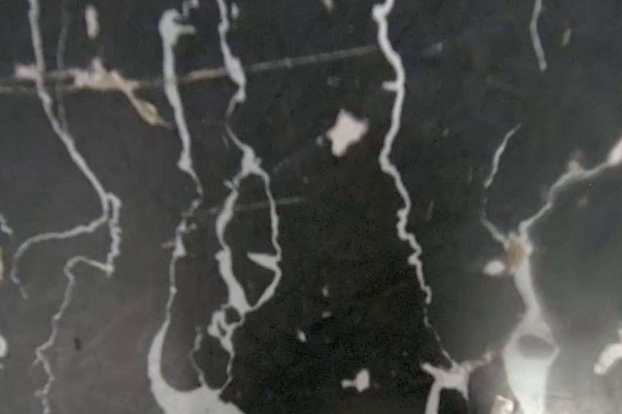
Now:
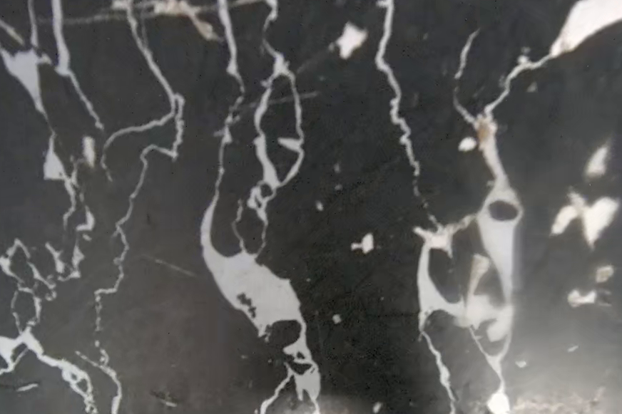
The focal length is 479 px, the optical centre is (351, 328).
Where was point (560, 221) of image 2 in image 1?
[604, 361]
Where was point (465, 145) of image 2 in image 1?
[491, 269]
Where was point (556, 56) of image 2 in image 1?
[615, 164]
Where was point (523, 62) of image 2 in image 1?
[573, 169]
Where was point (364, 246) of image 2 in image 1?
[358, 383]
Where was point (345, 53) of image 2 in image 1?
[338, 149]
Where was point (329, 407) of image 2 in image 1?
out of view
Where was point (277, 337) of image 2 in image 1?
out of view
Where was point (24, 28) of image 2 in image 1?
out of view
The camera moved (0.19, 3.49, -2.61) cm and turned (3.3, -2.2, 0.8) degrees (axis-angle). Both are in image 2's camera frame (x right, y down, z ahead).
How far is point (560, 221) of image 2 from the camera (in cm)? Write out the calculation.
Same point in image 1: (604, 361)
Lens distortion: small, but non-square pixels can throw off triangulation
Estimated depth ≈ 11.6 cm
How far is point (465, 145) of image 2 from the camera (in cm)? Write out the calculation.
Same point in image 1: (491, 269)
Lens distortion: small, but non-square pixels can throw off triangulation
Estimated depth ≈ 11.2 cm
